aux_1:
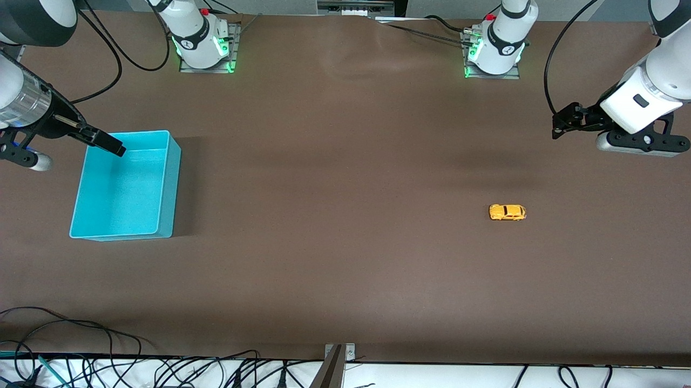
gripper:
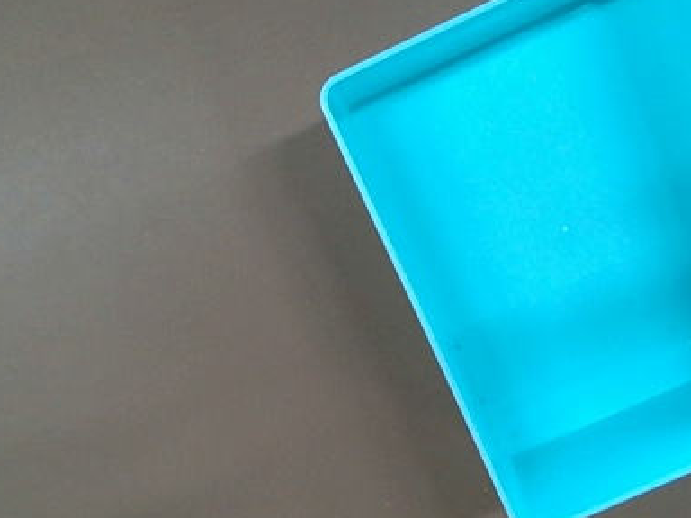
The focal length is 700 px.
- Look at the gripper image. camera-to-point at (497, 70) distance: 0.497 meters
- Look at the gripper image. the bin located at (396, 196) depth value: 0.511 meters
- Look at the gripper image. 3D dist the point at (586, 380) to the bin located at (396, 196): 0.202 meters
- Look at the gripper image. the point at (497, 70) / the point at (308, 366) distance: 0.258 meters
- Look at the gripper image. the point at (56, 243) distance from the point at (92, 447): 0.162 meters
